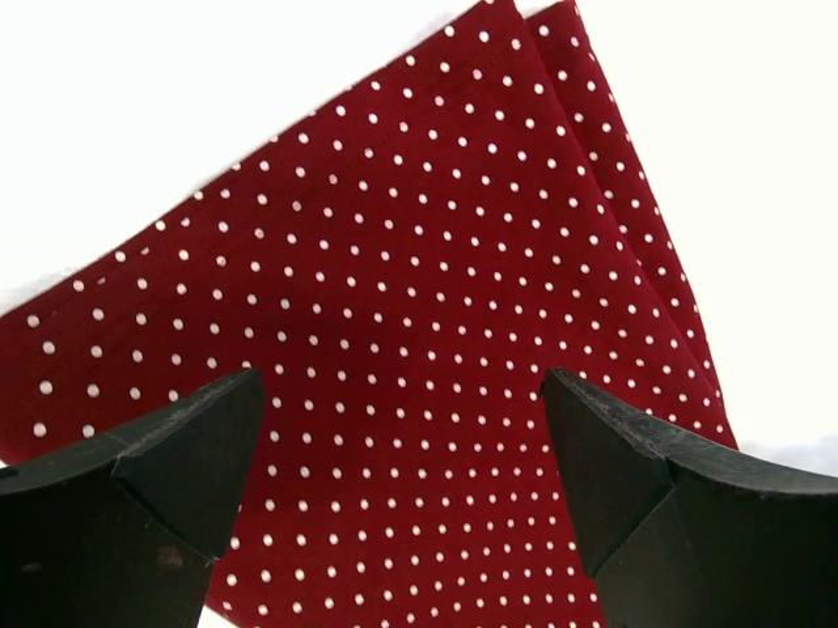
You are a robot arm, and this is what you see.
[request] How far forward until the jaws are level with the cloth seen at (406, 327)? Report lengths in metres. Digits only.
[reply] 0.039
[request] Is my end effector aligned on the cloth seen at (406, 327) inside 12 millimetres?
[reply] no
